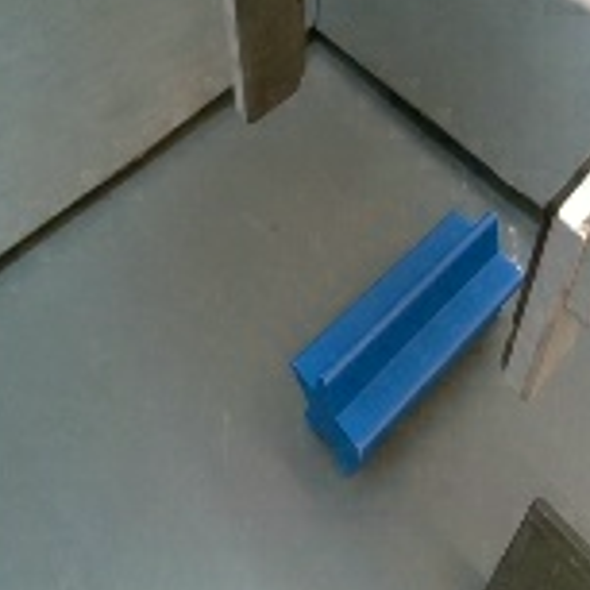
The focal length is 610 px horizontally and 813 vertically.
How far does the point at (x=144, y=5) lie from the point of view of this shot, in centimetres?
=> 34.4
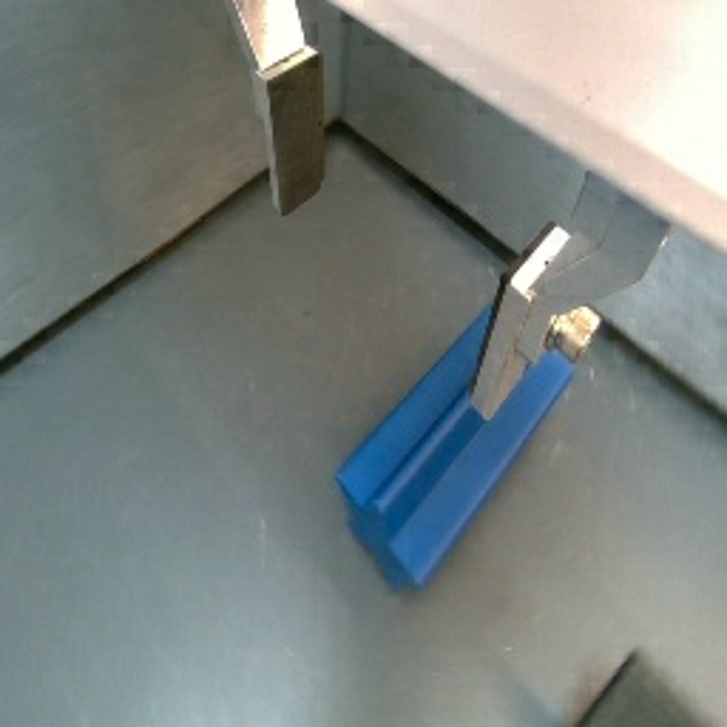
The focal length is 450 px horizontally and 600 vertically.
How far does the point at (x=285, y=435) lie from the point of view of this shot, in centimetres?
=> 20.2
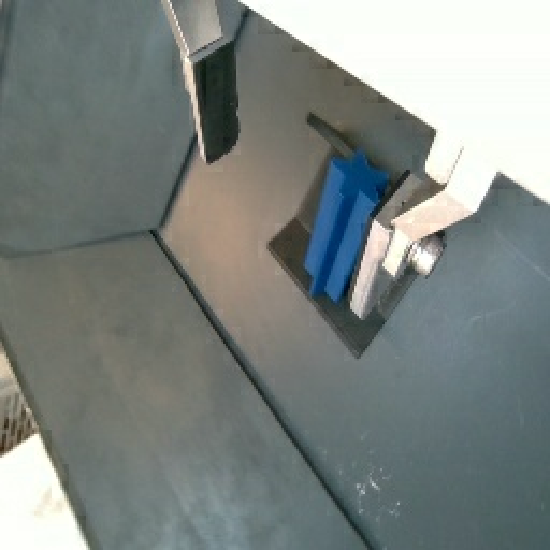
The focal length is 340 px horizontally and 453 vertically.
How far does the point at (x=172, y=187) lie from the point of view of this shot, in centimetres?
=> 43.8
